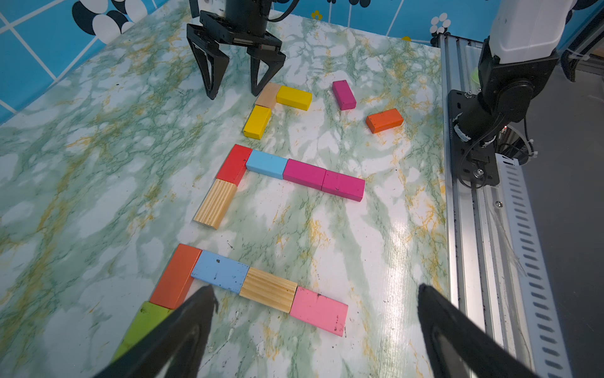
Of the yellow block at 292,97 and the tan block at 212,210, the one in front from the camera's view is the tan block.
The camera depth at the green block at 152,314 is 9 inches.
In the real scene, the green block at 152,314 and the tan block at 212,210 are separated by 5 inches, point to point.
